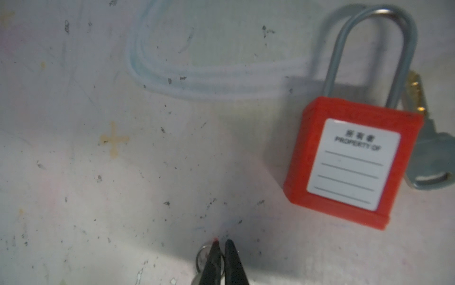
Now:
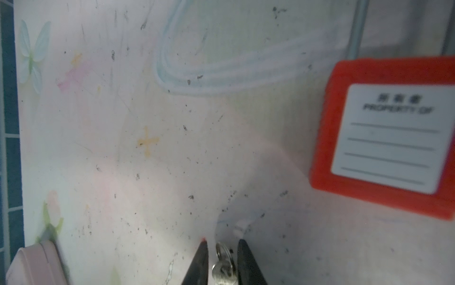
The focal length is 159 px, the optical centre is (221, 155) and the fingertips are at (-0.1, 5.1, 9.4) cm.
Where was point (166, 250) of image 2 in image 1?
[134, 259]
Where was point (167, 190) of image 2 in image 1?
[138, 195]
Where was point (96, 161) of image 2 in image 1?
[37, 156]
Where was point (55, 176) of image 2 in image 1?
out of view
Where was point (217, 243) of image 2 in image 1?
[201, 247]
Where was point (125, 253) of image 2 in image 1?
[79, 264]
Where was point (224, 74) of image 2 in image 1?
[210, 80]
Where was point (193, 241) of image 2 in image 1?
[168, 248]
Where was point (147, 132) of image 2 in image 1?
[114, 128]
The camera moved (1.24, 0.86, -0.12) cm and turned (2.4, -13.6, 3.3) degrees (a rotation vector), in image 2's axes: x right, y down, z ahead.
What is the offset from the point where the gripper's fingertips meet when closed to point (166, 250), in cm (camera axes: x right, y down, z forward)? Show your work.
Same point in image 1: (134, 259)
Lens distortion: small
With the camera's turn undone = (134, 259) rotated by (-2.4, 13.6, -3.3) degrees = (182, 262)
Parallax in x = 182 - 166 = 16 px
Pixels from centre = 182 - 221 = -39 px
Depth = (focal length * move right - pixels from centre * move ahead) / parallax = (159 * 1.24 - (-39) * (-0.12)) / 16 = (197.16 - 4.68) / 16 = 192.48 / 16 = 12.0 cm
Right of the camera: about -4.1 cm
Down from the camera: about 6.6 cm
Offset = (right, down, depth) - fingertips = (-4.1, 6.6, 12.0) - (-0.1, 5.1, 9.4) = (-4.0, 1.5, 2.6) cm
Between the fingers? no
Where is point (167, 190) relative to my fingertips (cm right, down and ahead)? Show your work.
Same point in image 1: (138, 195)
Lens distortion: small
With the camera's turn undone = (138, 195) rotated by (-2.4, 13.6, -3.3) degrees = (183, 202)
Parallax in x = 183 - 167 = 16 px
Pixels from centre = 183 - 221 = -38 px
Depth = (focal length * move right - pixels from centre * move ahead) / parallax = (159 * 1.24 - (-38) * (-0.12)) / 16 = (197.16 - 4.56) / 16 = 192.6 / 16 = 12.0 cm
Right of the camera: about -4.1 cm
Down from the camera: about 2.4 cm
Offset = (right, down, depth) - fingertips = (-4.1, 2.4, 12.0) - (-0.1, 5.1, 9.4) = (-4.0, -2.7, 2.6) cm
Between the fingers? no
